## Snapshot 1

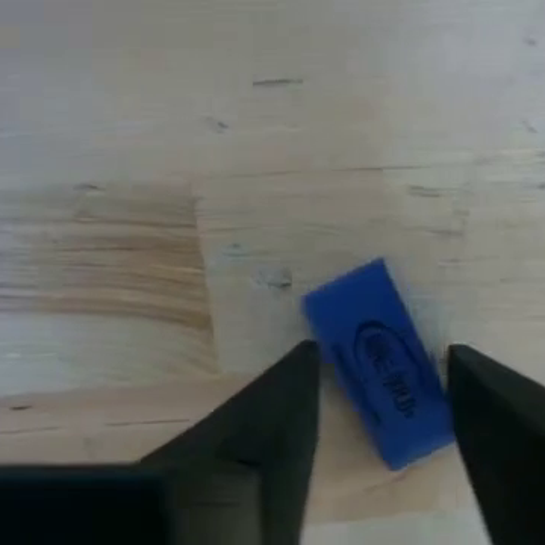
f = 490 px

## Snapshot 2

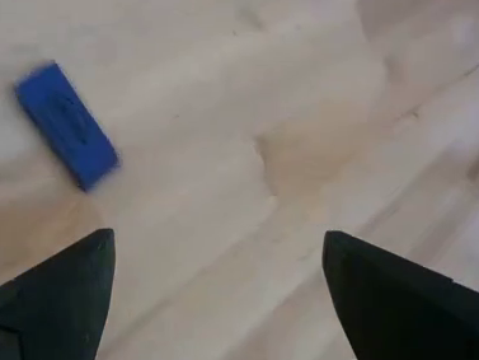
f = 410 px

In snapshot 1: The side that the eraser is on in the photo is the right.
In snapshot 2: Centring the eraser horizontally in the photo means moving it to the right.
